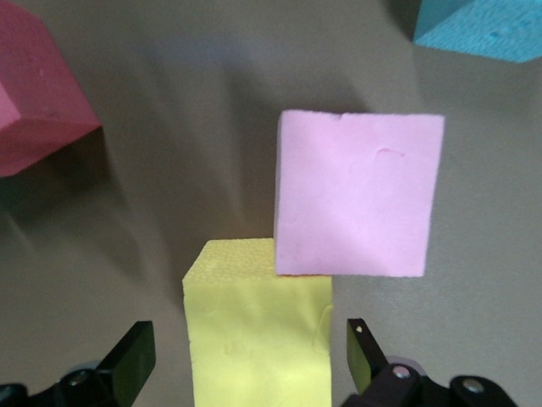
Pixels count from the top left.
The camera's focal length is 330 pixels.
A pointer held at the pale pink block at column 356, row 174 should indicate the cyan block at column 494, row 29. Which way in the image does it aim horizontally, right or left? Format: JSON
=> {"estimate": "right"}
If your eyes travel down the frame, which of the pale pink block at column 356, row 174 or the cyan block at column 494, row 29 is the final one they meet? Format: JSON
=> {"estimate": "the pale pink block"}
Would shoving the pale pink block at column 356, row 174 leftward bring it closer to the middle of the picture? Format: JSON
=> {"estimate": "yes"}
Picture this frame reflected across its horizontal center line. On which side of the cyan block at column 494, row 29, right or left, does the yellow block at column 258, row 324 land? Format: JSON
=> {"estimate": "left"}
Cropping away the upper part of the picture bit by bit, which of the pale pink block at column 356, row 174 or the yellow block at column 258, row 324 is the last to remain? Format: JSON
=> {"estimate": "the yellow block"}
